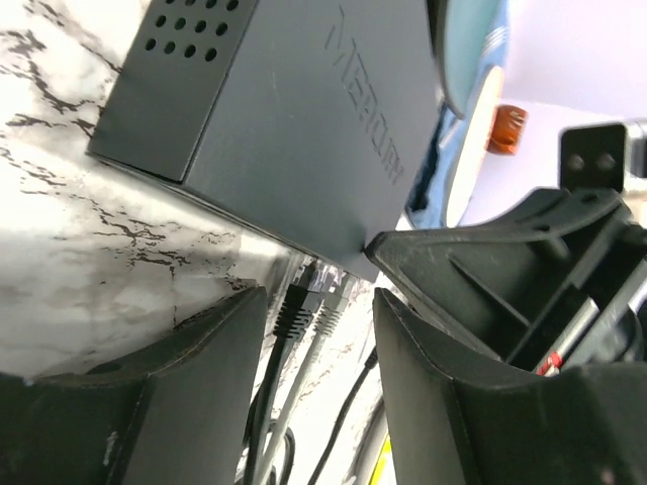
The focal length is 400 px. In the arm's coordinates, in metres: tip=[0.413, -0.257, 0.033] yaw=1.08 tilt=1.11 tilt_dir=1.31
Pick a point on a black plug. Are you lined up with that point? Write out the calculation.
Black plug: at (293, 307)
Going straight down, the gripper lands at: (267, 281)
Offset right in the picture ≈ -0.002 m
Offset up in the picture ≈ -0.008 m
Picture right, in the arm's axes = (cos(yaw), sin(yaw)) = (cos(1.08), sin(1.08)) = (0.471, 0.882)
Picture up, in the arm's axes = (-sin(yaw), cos(yaw)) = (-0.882, 0.471)
Move = offset right × picture right + offset up × picture up = -0.002 × (0.471, 0.882) + (-0.008) × (-0.882, 0.471) = (0.006, -0.006) m
Target = tip + move = (0.413, -0.257) + (0.006, -0.006) = (0.419, -0.263) m
Length of the move = √(0.006² + (-0.006)²) = 0.008 m
Lined up (within 0.02 m)? 0.008 < 0.02, so yes
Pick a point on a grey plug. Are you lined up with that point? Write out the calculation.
Grey plug: at (328, 317)
Going straight down, the gripper lands at: (267, 281)
Offset right in the picture ≈ 0.026 m
Offset up in the picture ≈ -0.040 m
Picture right, in the arm's axes = (cos(yaw), sin(yaw)) = (cos(1.08), sin(1.08)) = (0.471, 0.882)
Picture up, in the arm's axes = (-sin(yaw), cos(yaw)) = (-0.882, 0.471)
Move = offset right × picture right + offset up × picture up = 0.026 × (0.471, 0.882) + (-0.040) × (-0.882, 0.471) = (0.048, 0.004) m
Target = tip + move = (0.413, -0.257) + (0.048, 0.004) = (0.461, -0.253) m
Length of the move = √(0.048² + 0.004²) = 0.048 m
Lined up (within 0.02 m)? 0.048 ≥ 0.02, so no
